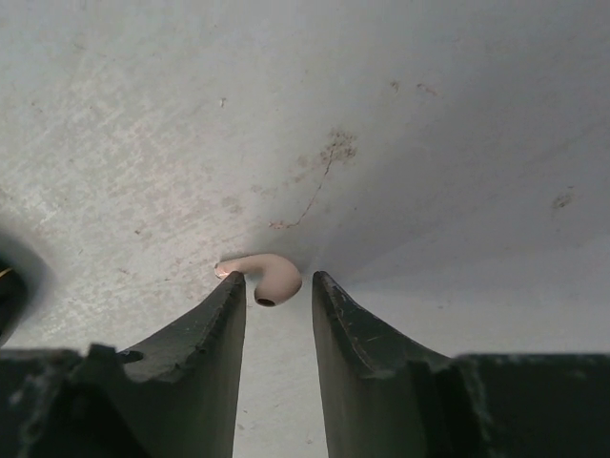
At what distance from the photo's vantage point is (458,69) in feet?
0.38

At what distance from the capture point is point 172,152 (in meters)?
0.13

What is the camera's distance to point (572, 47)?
112 millimetres

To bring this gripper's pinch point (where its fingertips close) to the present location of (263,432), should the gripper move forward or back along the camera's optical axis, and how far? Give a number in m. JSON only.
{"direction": "forward", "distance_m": 0.043}

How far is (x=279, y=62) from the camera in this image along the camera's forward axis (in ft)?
0.39

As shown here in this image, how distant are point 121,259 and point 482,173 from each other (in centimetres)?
13.1

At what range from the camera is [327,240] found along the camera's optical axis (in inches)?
5.65

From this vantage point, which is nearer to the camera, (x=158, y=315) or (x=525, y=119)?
(x=525, y=119)

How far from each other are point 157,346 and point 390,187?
0.09 meters

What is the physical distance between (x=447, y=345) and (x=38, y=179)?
16.4cm

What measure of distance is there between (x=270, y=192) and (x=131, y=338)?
9.4cm

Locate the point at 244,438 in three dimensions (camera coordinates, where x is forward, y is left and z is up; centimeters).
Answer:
(19.5, 2.9, -10.1)

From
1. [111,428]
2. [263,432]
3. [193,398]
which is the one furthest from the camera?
[263,432]

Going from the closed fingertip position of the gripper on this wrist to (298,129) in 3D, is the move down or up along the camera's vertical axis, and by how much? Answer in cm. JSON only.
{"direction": "up", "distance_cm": 4.9}

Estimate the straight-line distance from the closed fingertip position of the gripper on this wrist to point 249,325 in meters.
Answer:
0.03

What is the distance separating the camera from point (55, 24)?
0.12 metres

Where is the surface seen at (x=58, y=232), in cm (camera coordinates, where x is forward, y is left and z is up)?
(15.1, 9.5, -0.1)

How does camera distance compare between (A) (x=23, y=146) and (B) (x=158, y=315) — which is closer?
(A) (x=23, y=146)

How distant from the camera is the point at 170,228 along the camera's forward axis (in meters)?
0.15

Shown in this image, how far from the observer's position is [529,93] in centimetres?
11.8

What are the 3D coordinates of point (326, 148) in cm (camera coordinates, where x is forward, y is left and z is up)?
(12.9, -0.6, 2.5)

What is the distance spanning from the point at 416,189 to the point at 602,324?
85 millimetres

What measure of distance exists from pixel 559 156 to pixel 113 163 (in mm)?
141

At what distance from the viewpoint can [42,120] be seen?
132 millimetres

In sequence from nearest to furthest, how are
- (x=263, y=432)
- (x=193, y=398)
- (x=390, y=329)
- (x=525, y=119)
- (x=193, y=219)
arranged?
1. (x=193, y=398)
2. (x=390, y=329)
3. (x=525, y=119)
4. (x=193, y=219)
5. (x=263, y=432)

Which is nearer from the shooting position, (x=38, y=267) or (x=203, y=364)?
(x=203, y=364)

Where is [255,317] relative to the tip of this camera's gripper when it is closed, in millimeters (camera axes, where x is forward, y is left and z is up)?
(12, 9, -17)
